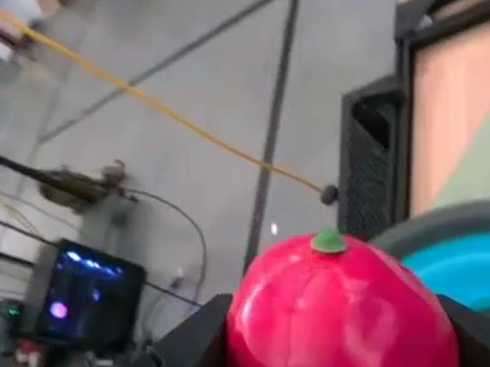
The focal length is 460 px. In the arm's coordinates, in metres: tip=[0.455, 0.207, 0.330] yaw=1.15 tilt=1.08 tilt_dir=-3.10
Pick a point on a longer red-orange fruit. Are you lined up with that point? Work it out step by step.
Longer red-orange fruit: at (341, 355)
Spot straight below the gripper: (333, 311)
Gap right in the picture ≈ 0.017 m
Gap up in the picture ≈ -0.019 m
Picture right, in the arm's axes = (cos(yaw), sin(yaw)) = (cos(1.15), sin(1.15)) = (0.408, 0.913)
Picture up, in the arm's axes = (-sin(yaw), cos(yaw)) = (-0.913, 0.408)
Move = gap right * picture right + gap up * picture up = 0.017 * (0.408, 0.913) + (-0.019) * (-0.913, 0.408) = (0.024, 0.008) m
New position = tip + move = (0.455, 0.207) + (0.024, 0.008) = (0.479, 0.215) m
Distance to move = sqrt(0.024^2 + 0.008^2) = 0.025 m
Lined up (within 0.02 m)? 0.025 >= 0.02, so no
